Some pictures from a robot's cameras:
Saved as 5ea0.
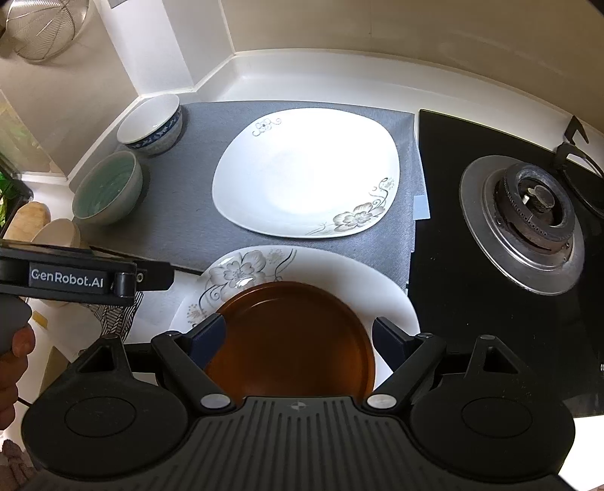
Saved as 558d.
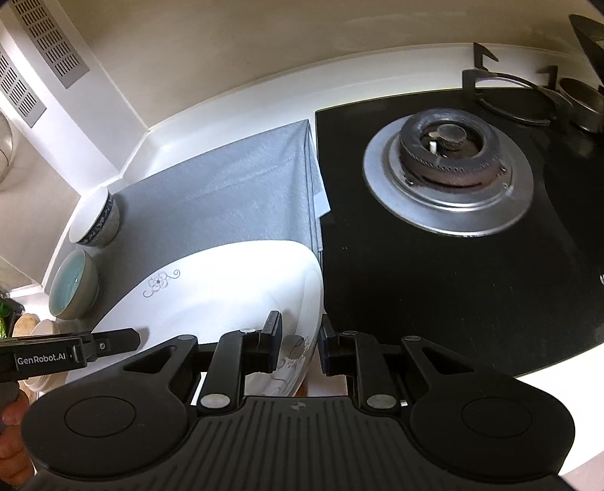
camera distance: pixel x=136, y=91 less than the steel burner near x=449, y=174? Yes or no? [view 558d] no
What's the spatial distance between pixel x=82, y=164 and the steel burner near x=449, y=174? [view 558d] approx. 617 millimeters
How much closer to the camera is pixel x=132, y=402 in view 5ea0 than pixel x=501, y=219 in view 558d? 176 millimeters
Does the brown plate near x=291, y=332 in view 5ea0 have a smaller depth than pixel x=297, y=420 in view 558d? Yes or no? no
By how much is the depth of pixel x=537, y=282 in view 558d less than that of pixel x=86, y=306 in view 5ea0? 102 millimeters
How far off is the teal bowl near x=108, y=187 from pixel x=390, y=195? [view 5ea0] approx. 409 millimeters
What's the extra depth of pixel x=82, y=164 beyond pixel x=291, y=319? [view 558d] approx. 275 millimeters
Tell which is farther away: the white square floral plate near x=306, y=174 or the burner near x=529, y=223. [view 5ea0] the white square floral plate
